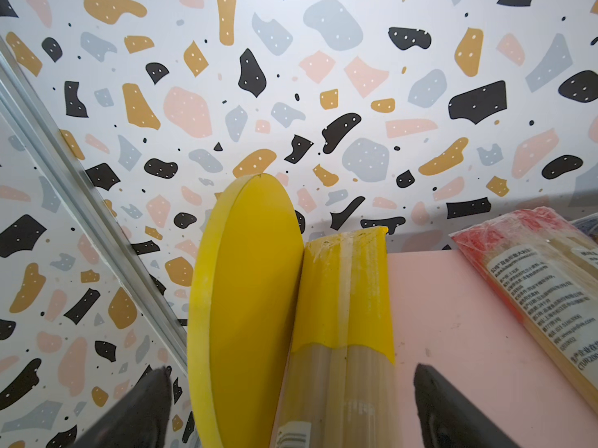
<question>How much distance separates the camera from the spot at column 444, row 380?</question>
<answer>approx. 0.083 meters</answer>
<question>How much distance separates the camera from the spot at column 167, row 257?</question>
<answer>approx. 0.478 meters</answer>
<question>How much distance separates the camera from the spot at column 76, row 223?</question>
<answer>approx. 0.416 meters</answer>
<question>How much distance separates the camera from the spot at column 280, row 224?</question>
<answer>approx. 0.232 meters</answer>
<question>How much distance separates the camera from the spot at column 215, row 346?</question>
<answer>approx. 0.128 meters</answer>
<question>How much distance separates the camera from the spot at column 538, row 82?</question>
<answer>approx. 0.292 meters</answer>
